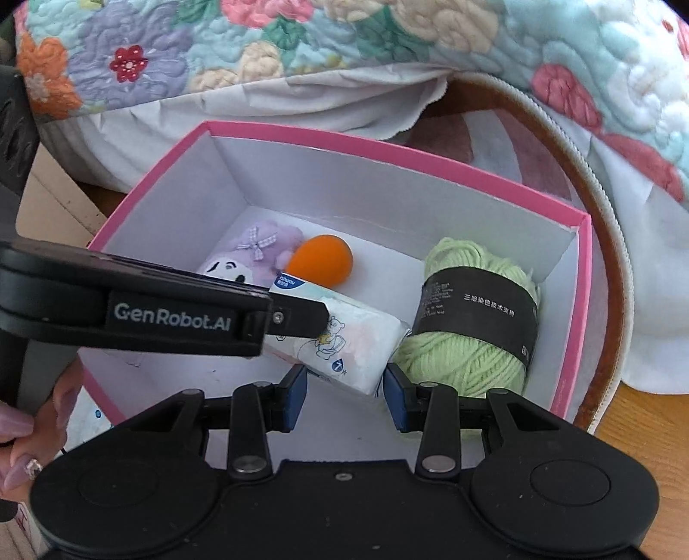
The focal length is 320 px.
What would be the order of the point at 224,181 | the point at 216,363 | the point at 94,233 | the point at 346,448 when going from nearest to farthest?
the point at 346,448 < the point at 216,363 < the point at 224,181 < the point at 94,233

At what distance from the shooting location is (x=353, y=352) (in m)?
0.144

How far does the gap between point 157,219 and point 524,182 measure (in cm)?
28.6

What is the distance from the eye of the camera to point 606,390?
0.168m

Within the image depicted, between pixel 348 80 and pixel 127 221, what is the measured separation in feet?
0.667

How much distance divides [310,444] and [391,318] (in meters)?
0.113

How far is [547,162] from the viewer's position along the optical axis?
158 millimetres

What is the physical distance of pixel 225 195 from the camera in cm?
27.7

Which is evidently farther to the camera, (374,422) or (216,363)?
(216,363)

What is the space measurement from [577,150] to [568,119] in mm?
18

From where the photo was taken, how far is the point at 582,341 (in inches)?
4.01

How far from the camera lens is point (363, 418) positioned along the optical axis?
20.4 cm

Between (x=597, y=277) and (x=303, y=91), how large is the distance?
273mm

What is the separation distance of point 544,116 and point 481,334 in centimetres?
12.8

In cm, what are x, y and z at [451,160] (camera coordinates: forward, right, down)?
(15.2, 5.7, -7.3)

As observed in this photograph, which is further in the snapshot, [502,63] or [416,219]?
[416,219]

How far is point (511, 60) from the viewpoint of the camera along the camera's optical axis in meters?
0.116

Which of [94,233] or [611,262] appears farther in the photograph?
[94,233]

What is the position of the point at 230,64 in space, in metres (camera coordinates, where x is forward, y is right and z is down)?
(0.229, -0.107, -0.220)

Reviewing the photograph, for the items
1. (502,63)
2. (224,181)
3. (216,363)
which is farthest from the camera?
(224,181)

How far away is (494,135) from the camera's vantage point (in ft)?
0.680

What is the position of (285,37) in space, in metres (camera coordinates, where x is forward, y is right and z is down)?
(0.197, -0.048, -0.217)

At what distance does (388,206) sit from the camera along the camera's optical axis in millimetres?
210
